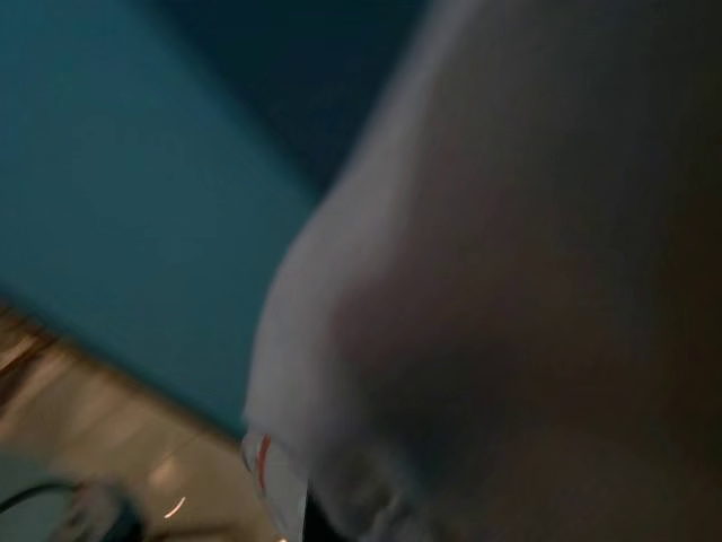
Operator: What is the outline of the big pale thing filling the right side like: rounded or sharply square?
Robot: Its left edge bulges out in a rounded curve.
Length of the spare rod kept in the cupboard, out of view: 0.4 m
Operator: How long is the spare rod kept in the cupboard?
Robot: 0.4 m
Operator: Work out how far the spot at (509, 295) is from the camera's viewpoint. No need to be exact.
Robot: In camera coordinates, the spot at (509, 295) has a depth of 0.08 m.
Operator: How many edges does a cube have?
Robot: 12 edges
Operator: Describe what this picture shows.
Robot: A dim, blurry close-up shows a large pale greyish form on the right, with a teal-blue surface on the left and a shiny brownish area at the lower left.
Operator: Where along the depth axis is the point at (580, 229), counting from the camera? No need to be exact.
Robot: From where the picture was taken, the point at (580, 229) is about 0.09 m away.
